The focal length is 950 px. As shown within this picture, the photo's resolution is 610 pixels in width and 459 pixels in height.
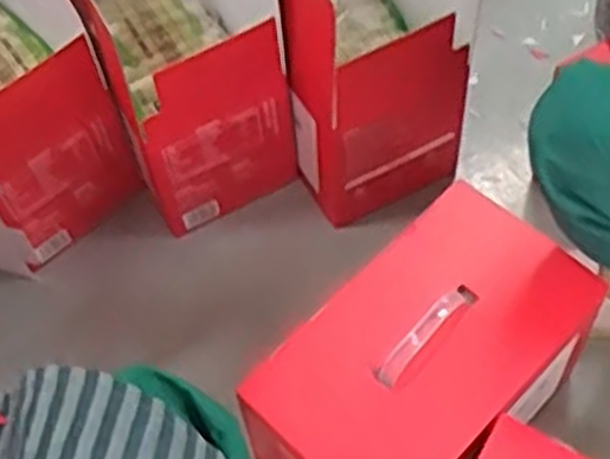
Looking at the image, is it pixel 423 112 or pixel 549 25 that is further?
pixel 549 25

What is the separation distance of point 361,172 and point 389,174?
0.057 meters

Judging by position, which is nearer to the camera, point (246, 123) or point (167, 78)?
point (167, 78)

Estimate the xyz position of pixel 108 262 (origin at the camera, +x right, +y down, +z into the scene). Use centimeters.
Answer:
(-23.9, 4.0, 114.8)

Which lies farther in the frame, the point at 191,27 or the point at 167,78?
the point at 191,27

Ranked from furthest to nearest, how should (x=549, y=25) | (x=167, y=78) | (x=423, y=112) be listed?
(x=549, y=25)
(x=423, y=112)
(x=167, y=78)

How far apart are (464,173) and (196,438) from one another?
0.742 m

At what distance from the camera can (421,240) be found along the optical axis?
87.6 centimetres

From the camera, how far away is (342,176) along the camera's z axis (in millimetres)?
1051

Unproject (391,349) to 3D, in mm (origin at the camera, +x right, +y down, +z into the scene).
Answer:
(73, 100, 816)

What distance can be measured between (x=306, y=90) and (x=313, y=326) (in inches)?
9.91

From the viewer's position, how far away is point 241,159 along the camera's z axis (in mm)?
1088

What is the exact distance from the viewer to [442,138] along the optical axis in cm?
110.5

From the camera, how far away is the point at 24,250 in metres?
1.073

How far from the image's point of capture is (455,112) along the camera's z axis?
1.067 meters

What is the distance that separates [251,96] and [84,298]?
1.112 ft

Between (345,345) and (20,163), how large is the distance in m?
0.403

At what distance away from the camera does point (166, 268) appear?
114.8 centimetres

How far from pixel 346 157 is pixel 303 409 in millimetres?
311

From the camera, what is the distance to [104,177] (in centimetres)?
109.9

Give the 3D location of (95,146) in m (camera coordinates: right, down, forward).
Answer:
(-0.232, -0.091, 1.032)

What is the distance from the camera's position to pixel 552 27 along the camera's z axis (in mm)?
1308

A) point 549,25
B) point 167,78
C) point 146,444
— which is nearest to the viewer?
point 146,444
